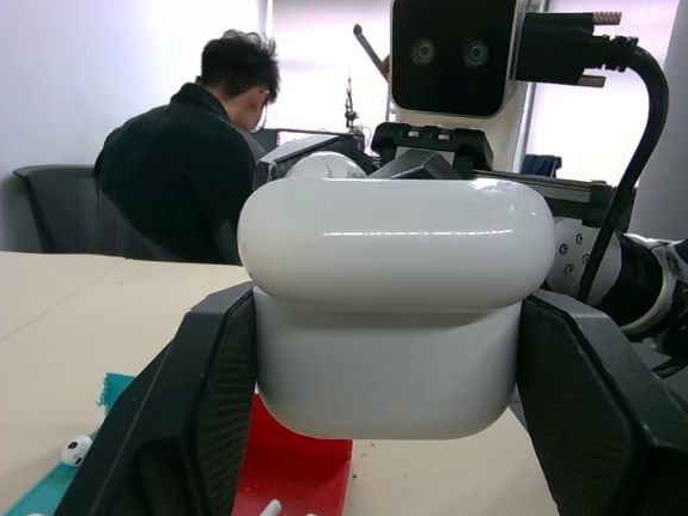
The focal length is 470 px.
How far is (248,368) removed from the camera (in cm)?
8.8

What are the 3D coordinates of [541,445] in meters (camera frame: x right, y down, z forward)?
(0.034, 0.033, 0.081)

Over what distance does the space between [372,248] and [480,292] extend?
0.02 m

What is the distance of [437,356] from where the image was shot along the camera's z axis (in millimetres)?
84

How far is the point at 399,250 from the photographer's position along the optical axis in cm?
7.5

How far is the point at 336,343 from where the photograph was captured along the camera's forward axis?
0.09 metres

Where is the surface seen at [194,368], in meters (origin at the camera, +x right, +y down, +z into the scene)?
(-0.021, 0.016, 0.068)

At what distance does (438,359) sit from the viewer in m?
0.09

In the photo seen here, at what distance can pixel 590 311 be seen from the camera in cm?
7.9

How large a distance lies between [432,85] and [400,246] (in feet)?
0.35

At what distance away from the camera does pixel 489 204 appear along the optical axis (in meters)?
0.08

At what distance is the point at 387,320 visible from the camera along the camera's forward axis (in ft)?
0.28

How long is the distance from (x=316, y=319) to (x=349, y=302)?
0.034 ft

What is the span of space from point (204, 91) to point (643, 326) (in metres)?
0.98

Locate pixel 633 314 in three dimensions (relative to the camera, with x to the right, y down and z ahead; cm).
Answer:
(16.2, 3.2, 25.9)

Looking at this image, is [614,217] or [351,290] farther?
[614,217]

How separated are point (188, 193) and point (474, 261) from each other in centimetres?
93.1

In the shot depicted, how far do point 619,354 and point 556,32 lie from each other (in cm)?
12.1

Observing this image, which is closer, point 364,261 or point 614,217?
point 364,261

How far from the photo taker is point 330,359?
0.284 feet
